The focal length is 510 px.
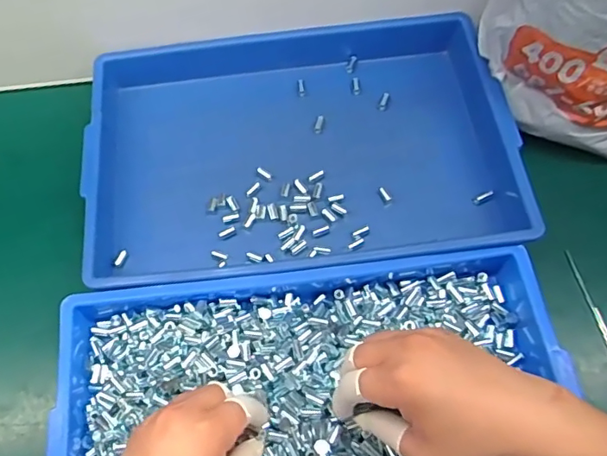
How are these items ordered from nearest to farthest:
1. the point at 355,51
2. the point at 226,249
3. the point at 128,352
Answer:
the point at 128,352
the point at 226,249
the point at 355,51

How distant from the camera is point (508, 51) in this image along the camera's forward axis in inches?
20.58

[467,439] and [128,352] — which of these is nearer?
[467,439]

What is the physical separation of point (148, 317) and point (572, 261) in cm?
40.8

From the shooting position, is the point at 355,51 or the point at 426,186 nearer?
the point at 426,186

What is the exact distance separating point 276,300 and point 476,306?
0.182 m

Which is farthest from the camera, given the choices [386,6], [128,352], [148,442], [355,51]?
[386,6]

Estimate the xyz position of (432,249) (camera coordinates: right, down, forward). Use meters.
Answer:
(0.118, 0.021, 0.486)

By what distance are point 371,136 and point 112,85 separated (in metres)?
0.300

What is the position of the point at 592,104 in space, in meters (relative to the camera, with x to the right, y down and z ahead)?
(0.263, -0.110, 0.507)

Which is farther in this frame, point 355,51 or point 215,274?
point 355,51

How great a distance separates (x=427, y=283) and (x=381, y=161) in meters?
0.148

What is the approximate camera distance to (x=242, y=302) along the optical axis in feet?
1.562

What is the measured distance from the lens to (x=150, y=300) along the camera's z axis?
46.5 centimetres

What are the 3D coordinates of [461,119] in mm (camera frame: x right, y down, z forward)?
(169, -115, 586)

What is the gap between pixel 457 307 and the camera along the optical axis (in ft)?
1.540

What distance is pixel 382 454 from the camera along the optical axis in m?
0.391

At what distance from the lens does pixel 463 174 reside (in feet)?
1.821

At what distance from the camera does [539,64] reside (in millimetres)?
505

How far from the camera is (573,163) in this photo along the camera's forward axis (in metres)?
0.558

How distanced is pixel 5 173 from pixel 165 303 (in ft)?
0.915

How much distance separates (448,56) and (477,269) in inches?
10.46

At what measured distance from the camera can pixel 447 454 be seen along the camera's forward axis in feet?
1.075
